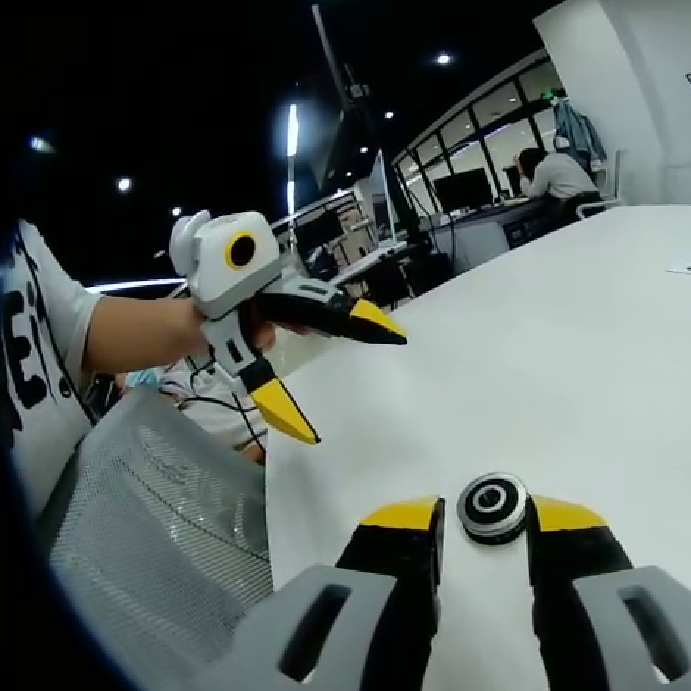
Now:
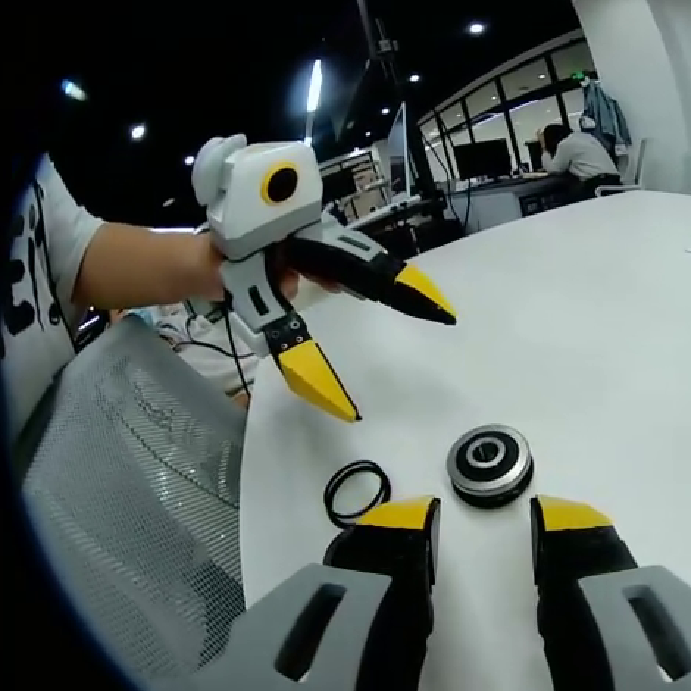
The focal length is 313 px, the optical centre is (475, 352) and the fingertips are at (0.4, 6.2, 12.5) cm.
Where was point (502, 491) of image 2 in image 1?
[505, 531]
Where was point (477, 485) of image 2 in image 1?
[483, 528]
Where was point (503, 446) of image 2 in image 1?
[504, 491]
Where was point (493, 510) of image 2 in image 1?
[497, 547]
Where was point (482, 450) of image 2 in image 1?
[487, 497]
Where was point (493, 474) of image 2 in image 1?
[496, 517]
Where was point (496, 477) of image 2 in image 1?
[499, 519]
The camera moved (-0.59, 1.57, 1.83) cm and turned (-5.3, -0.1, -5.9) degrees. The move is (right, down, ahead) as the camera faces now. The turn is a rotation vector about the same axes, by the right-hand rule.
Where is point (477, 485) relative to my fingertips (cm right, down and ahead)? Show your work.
In image 1: (483, 528)
Lens distortion: too large to triangulate
Estimated depth ≈ 13.3 cm
Right of the camera ≈ 0.1 cm
Down from the camera ≈ 6.1 cm
Offset = (right, down, depth) − fingertips = (0.1, 6.1, 13.3) − (0.4, 6.2, 12.5) = (-0.3, -0.1, 0.8) cm
Would the fingertips close on that exact spot? maybe
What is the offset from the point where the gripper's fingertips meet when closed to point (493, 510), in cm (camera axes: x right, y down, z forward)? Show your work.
In image 1: (497, 547)
Lens distortion: too large to triangulate
Estimated depth ≈ 13.6 cm
Right of the camera ≈ 0.9 cm
Down from the camera ≈ 7.6 cm
Offset = (right, down, depth) − fingertips = (0.9, 7.6, 13.6) − (0.4, 6.2, 12.5) = (0.5, 1.4, 1.1) cm
Would the fingertips close on that exact spot? maybe
